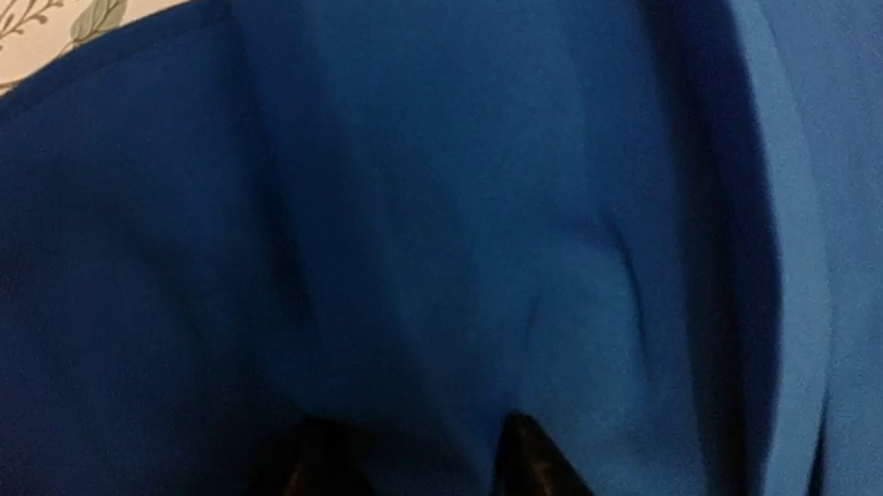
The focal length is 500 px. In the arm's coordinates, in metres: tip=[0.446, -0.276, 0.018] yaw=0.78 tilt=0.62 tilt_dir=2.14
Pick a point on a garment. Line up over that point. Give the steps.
Garment: pixel (409, 187)
Spot straight below the gripper: (417, 436)
Error right in the image ~ -0.002 m
Error up in the image ~ 0.052 m
Image right, in the arm's axes = (cos(yaw), sin(yaw)) = (cos(0.78), sin(0.78)) = (0.711, 0.703)
Image up, in the arm's axes = (-sin(yaw), cos(yaw)) = (-0.703, 0.711)
Move = error right * image right + error up * image up = -0.002 * (0.711, 0.703) + 0.052 * (-0.703, 0.711) = (-0.038, 0.036) m
New position = tip + move = (0.446, -0.276) + (-0.038, 0.036) = (0.408, -0.240) m
Distance to move = sqrt((-0.038)**2 + 0.036**2) = 0.052 m
Already lined up (within 0.02 m)? 0.052 >= 0.02, so no
